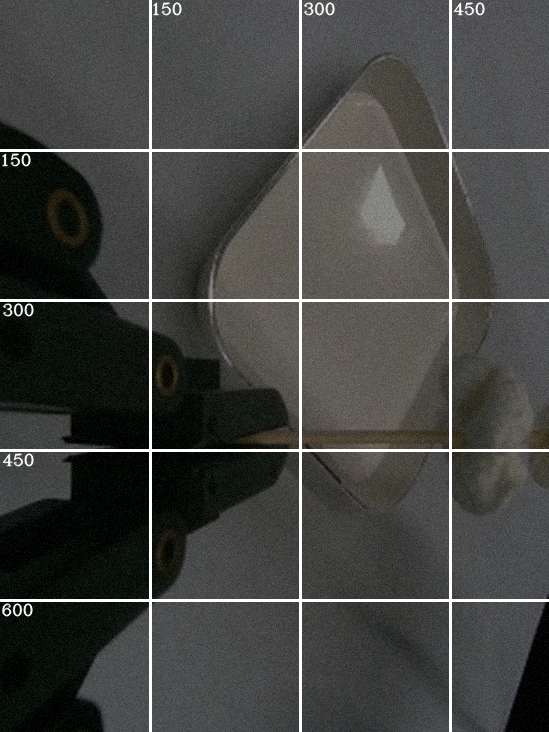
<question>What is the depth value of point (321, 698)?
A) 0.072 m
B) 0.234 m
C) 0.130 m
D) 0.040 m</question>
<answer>B</answer>
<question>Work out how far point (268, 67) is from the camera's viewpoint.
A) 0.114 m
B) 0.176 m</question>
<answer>B</answer>
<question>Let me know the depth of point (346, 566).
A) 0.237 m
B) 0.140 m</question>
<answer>A</answer>
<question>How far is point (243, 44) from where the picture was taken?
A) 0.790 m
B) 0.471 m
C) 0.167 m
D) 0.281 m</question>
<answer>C</answer>
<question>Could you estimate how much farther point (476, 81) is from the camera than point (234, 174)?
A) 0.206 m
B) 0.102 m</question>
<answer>B</answer>
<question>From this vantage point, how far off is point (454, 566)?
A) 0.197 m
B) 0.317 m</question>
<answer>B</answer>
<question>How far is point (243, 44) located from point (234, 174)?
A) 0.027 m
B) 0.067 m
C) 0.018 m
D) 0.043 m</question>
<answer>D</answer>
